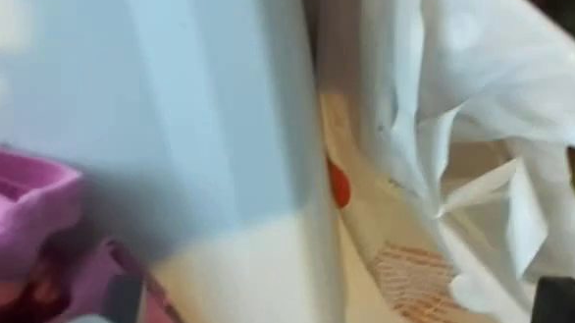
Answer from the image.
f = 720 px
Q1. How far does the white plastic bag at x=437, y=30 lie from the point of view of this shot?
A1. about 24.7 cm

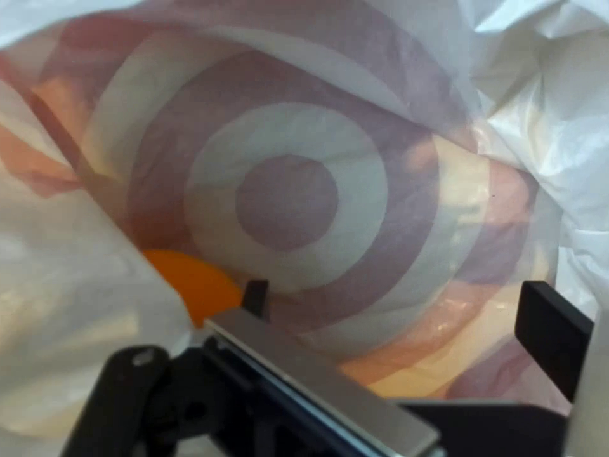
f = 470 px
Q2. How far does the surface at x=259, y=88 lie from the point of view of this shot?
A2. about 18.1 cm

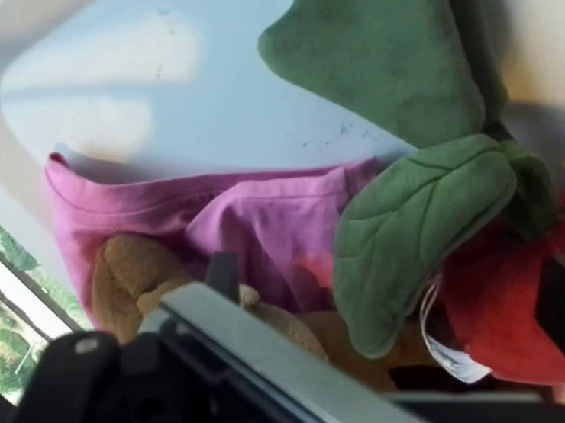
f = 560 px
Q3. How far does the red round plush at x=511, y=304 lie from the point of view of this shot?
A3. about 19.0 cm

